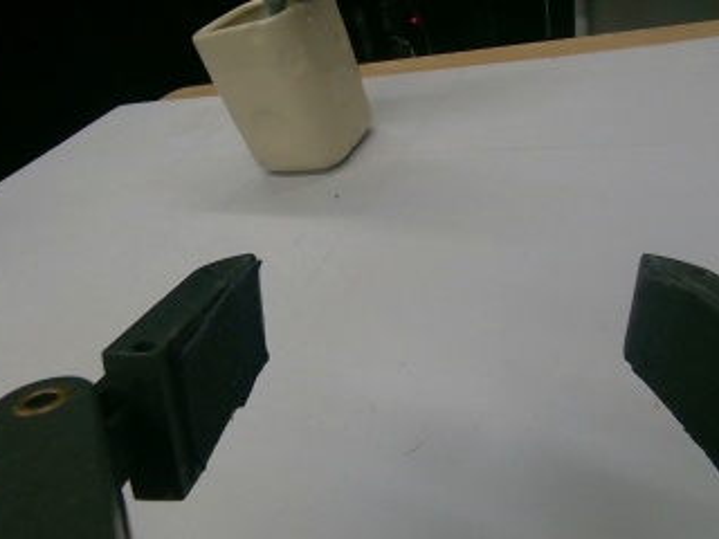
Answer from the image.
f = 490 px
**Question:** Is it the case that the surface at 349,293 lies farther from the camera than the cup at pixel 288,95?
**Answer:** No.

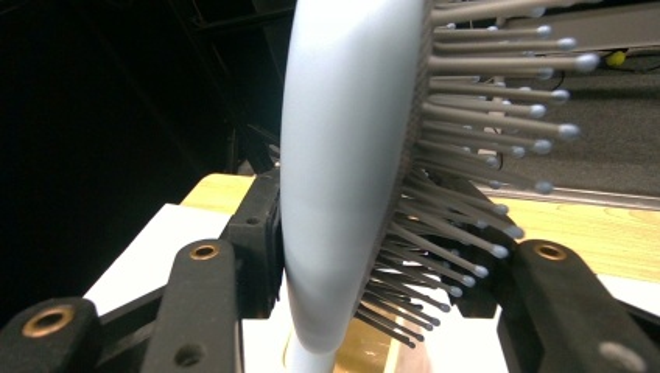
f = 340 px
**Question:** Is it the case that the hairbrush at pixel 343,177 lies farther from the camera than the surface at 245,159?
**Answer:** No.

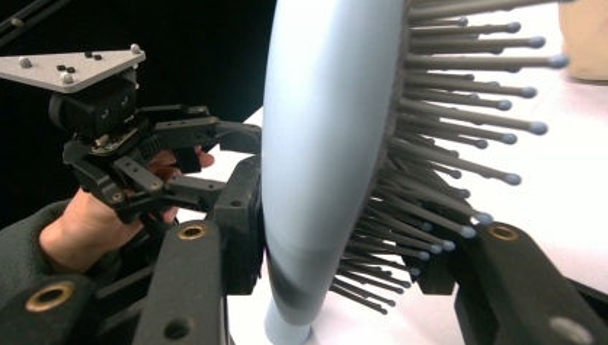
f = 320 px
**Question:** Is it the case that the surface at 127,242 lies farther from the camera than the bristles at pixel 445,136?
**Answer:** Yes.

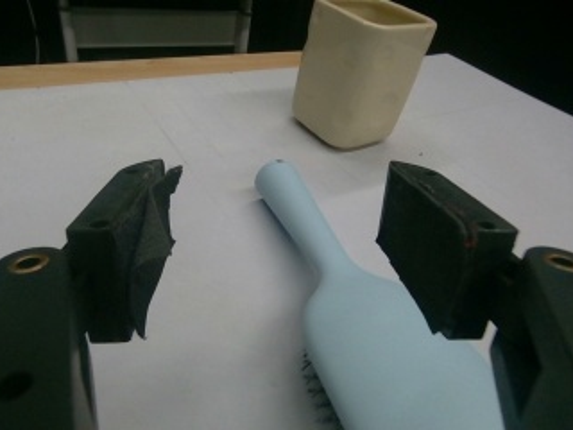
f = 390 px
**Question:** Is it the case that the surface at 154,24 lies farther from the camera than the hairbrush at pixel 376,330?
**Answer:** Yes.

